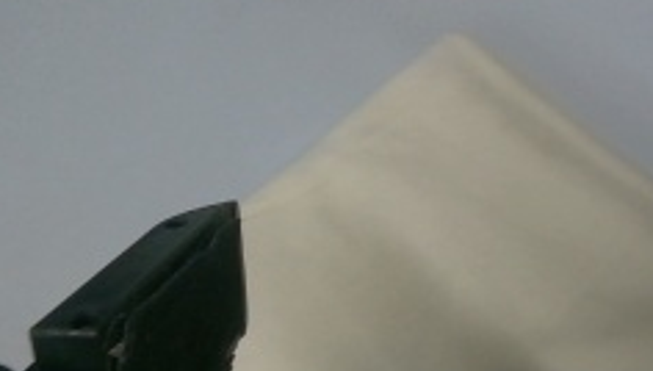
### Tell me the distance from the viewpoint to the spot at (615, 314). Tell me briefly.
Approximately 15.0 cm.

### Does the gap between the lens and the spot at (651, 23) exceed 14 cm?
yes

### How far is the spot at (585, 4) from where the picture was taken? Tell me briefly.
It's about 20.1 cm away.

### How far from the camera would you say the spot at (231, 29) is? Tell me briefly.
23.6 cm from the camera.

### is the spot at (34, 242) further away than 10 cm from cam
yes

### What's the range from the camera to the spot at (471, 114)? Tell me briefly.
The camera is 19.1 cm from the spot at (471, 114).

